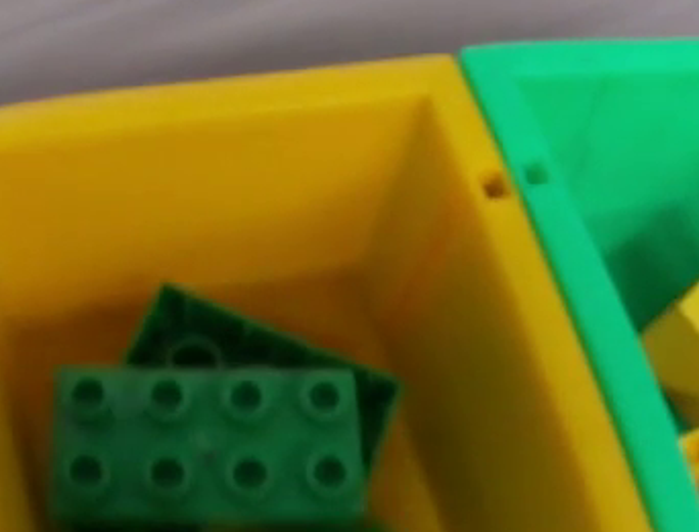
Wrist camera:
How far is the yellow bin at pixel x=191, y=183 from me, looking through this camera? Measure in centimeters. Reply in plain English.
The depth of the yellow bin at pixel x=191, y=183 is 18.5 cm.
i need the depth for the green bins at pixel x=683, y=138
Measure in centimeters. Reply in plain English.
Looking through the camera, the green bins at pixel x=683, y=138 is about 23.3 cm away.
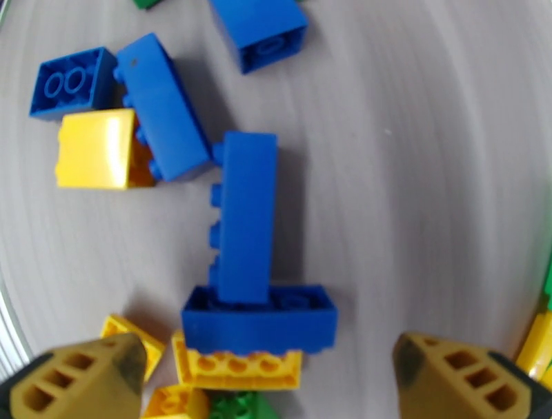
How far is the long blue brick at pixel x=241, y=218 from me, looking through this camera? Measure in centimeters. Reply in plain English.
The depth of the long blue brick at pixel x=241, y=218 is 10.4 cm.
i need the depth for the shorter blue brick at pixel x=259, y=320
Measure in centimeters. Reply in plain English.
Looking through the camera, the shorter blue brick at pixel x=259, y=320 is about 10.8 cm away.
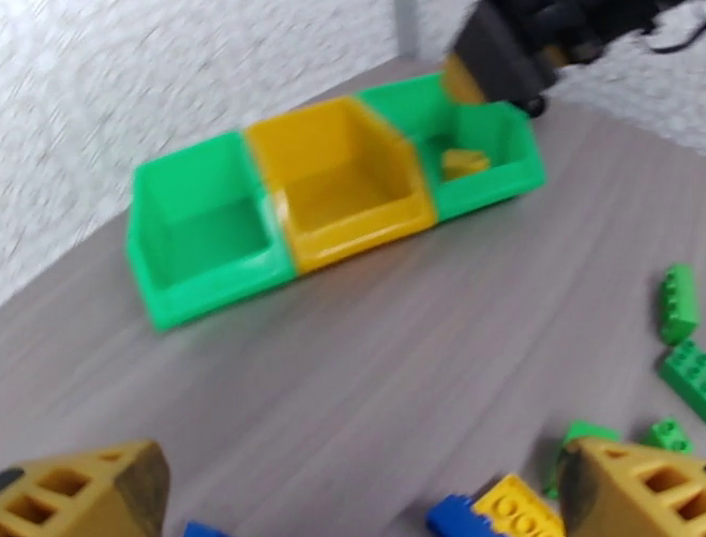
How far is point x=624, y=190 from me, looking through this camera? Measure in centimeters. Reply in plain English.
The depth of point x=624, y=190 is 40.6 cm.
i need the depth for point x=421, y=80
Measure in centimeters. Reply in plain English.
Looking through the camera, point x=421, y=80 is about 45.8 cm away.
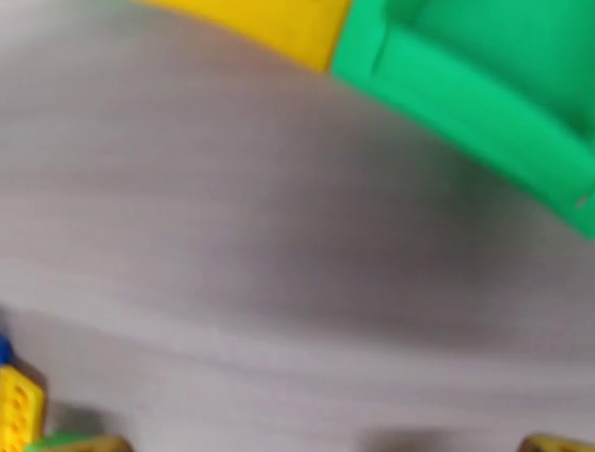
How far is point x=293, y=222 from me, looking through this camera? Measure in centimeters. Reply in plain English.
The depth of point x=293, y=222 is 17.9 cm.
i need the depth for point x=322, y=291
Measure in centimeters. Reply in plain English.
Looking through the camera, point x=322, y=291 is about 17.3 cm away.
